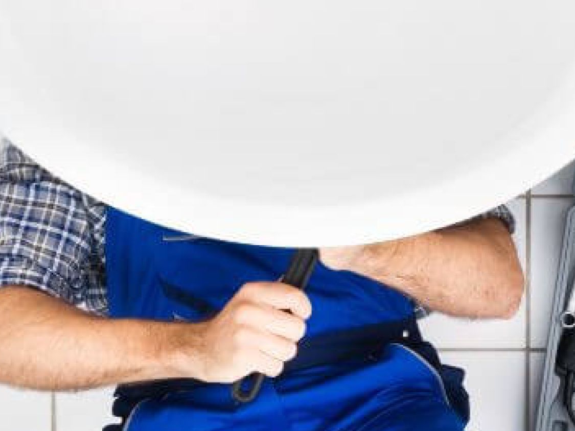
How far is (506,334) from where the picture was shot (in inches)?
58.9

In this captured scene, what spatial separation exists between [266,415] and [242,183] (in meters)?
0.50

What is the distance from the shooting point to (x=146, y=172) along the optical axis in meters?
0.65

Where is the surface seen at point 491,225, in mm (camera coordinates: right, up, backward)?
(200, -10, -1021)

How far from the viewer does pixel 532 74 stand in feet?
2.14

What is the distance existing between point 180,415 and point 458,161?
58 cm

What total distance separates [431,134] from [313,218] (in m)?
0.10

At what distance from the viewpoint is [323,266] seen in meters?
1.10

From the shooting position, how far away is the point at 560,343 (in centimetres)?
140

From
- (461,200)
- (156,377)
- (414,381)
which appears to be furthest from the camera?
(414,381)

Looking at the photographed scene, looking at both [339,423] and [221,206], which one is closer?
[221,206]

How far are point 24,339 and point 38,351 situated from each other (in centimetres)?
2

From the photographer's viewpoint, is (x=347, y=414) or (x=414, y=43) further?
(x=347, y=414)

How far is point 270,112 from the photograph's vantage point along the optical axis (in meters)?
0.70

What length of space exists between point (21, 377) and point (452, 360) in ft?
2.27

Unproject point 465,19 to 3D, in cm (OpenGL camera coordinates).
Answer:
(12, 13, -69)

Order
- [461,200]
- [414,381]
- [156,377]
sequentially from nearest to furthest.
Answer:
[461,200], [156,377], [414,381]

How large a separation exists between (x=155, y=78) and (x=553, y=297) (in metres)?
0.85

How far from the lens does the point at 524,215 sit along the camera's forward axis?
1.49 meters

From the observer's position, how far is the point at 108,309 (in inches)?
45.9

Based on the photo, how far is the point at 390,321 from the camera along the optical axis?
44.2 inches

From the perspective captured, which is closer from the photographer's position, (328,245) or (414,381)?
(328,245)

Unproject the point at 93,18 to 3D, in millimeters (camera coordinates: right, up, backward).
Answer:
(-123, 127, -703)
